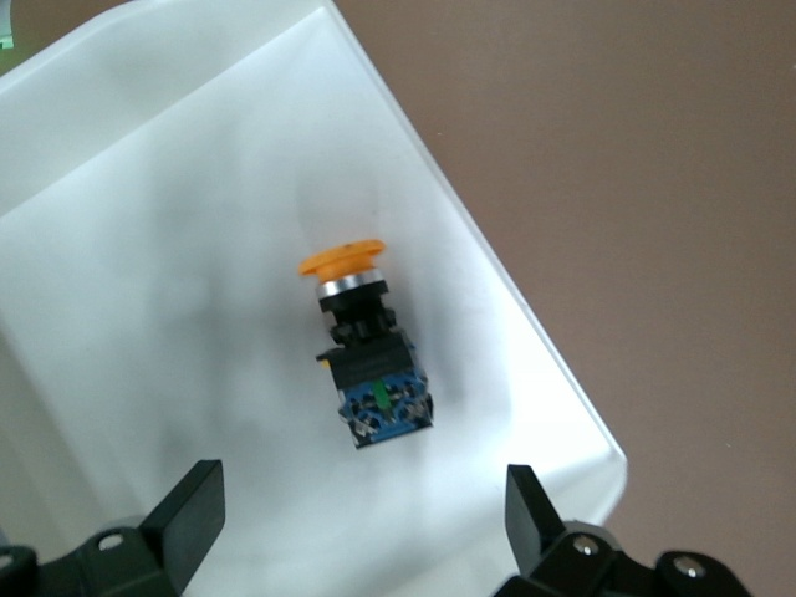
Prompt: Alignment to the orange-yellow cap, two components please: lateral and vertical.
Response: left by 0.9 cm and up by 7.3 cm

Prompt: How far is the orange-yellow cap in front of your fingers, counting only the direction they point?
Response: roughly 4.2 cm

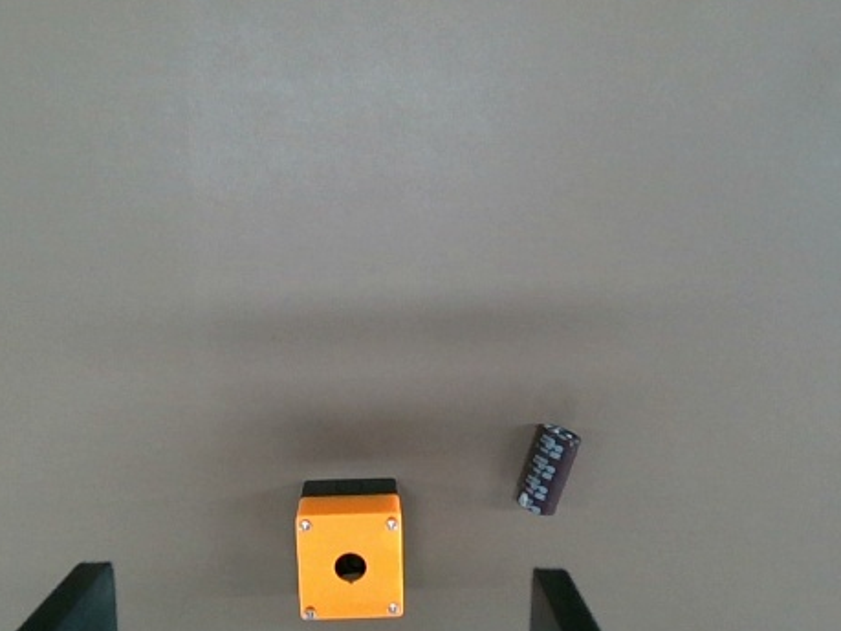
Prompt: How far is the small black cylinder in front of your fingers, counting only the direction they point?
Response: roughly 34.1 cm

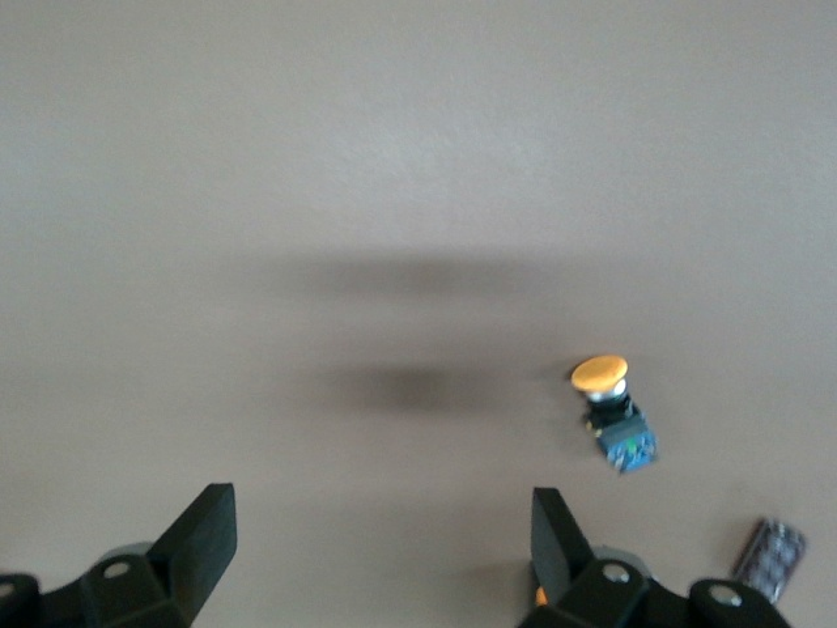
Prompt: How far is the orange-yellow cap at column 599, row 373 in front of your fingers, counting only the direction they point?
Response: roughly 19.1 cm

